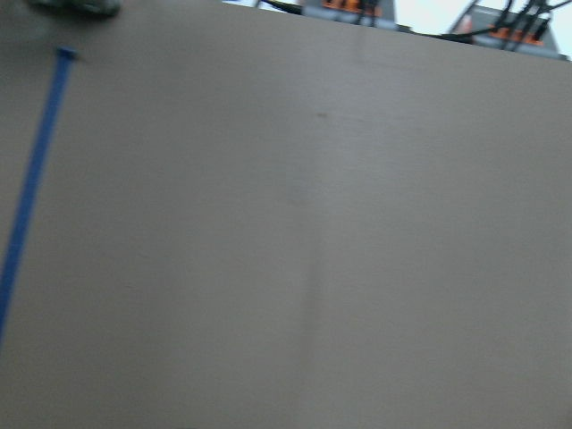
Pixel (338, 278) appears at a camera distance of 298 millimeters.
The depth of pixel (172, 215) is 288 millimeters.
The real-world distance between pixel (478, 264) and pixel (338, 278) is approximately 110 millimeters.
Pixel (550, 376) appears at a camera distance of 308 millimeters.
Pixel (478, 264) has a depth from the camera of 314 millimeters.
